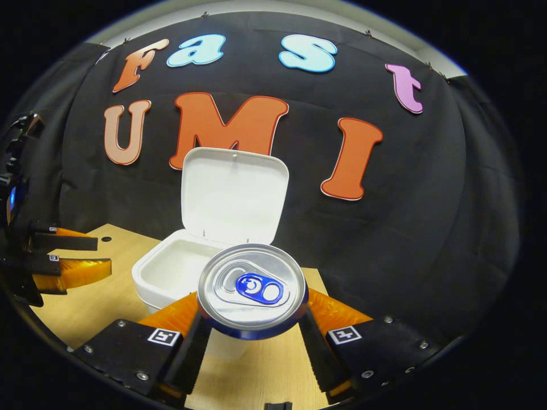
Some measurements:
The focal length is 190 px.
Prompt: Distance from the pop can @ 252,290 to the wall @ 398,239? Measure in centimetres.
Response: 68.9

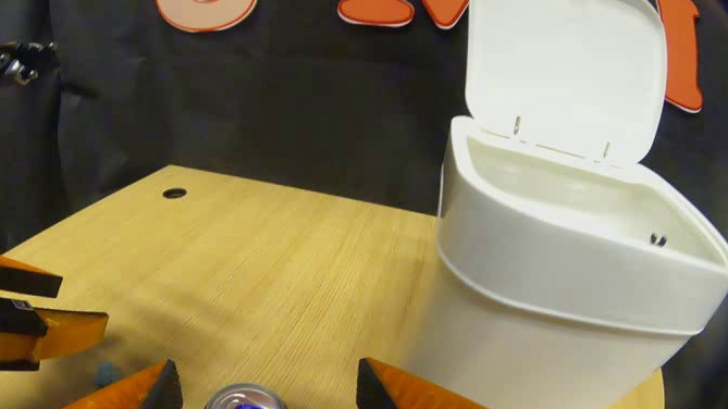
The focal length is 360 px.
Prompt: Distance from the spot at pixel 181,205 to the wooden table @ 261,276? Measure in centimetres.
Response: 26.2

